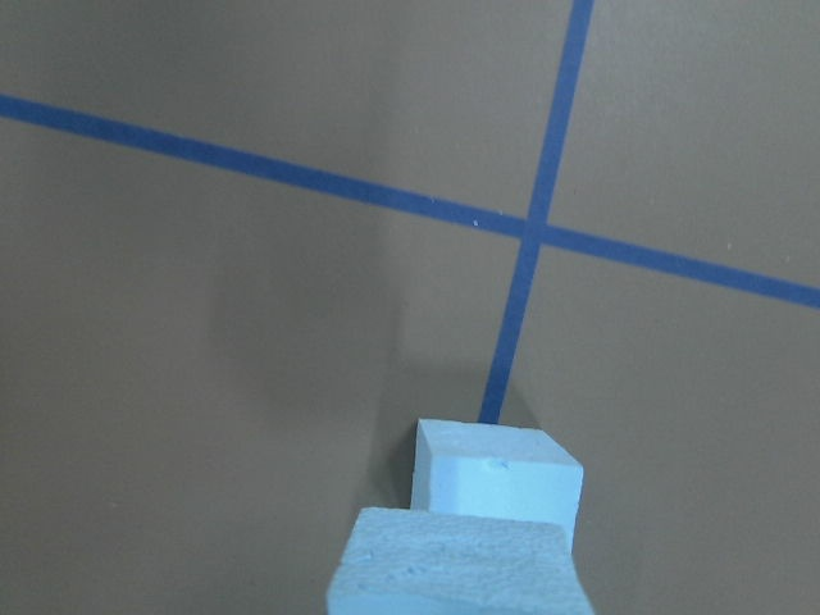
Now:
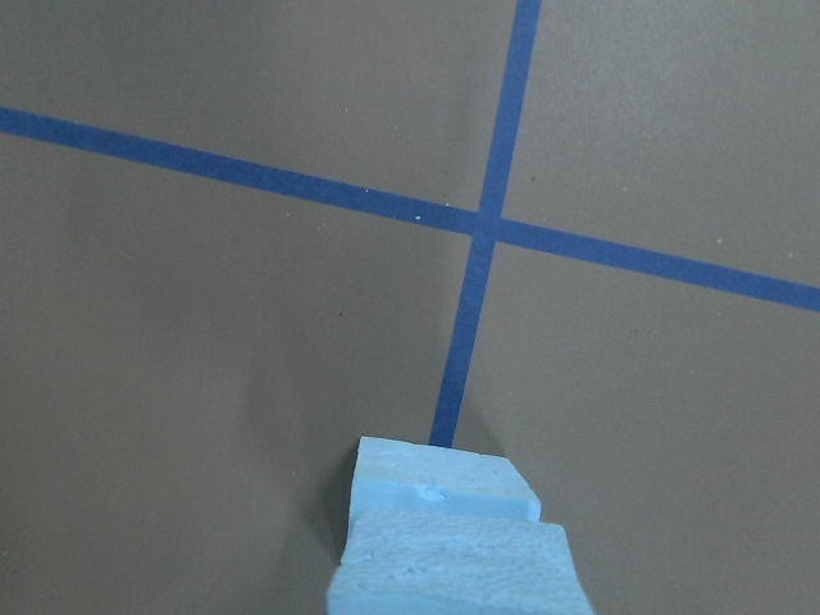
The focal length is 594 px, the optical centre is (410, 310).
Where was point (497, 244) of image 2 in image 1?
[542, 246]
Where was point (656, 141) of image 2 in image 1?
[679, 159]
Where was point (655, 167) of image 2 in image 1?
[677, 182]
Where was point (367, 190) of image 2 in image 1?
[432, 198]
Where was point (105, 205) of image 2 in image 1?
[205, 209]
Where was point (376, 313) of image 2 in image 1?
[438, 305]
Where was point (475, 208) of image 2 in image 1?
[525, 215]
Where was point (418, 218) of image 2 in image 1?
[475, 223]
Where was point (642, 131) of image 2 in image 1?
[667, 150]
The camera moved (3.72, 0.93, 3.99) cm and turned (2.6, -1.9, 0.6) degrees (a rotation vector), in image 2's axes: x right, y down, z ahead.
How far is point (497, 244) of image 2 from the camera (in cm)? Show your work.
In image 1: (542, 246)
Lens distortion: small
Without the rotation = (542, 246) rotated by (-2.6, 1.9, -0.6) degrees = (562, 271)
Shift in x = 562 - 497 = 65 px
Pixels from centre = 562 - 410 = 152 px
Depth = (focal length · move right - pixels from centre · move ahead) / shift = (594 · 3.72 - 152 · 3.99) / 65 = (2209.68 - 606.48) / 65 = 1603.2 / 65 = 24.7 cm
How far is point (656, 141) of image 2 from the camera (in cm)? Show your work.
In image 1: (679, 159)
Lens distortion: small
Without the rotation = (679, 159) rotated by (-2.6, 1.9, -0.6) degrees = (699, 182)
Shift in x = 699 - 656 = 43 px
Pixels from centre = 699 - 410 = 289 px
Depth = (focal length · move right - pixels from centre · move ahead) / shift = (594 · 3.72 - 289 · 3.99) / 43 = (2209.68 - 1153.11) / 43 = 1056.57 / 43 = 24.6 cm
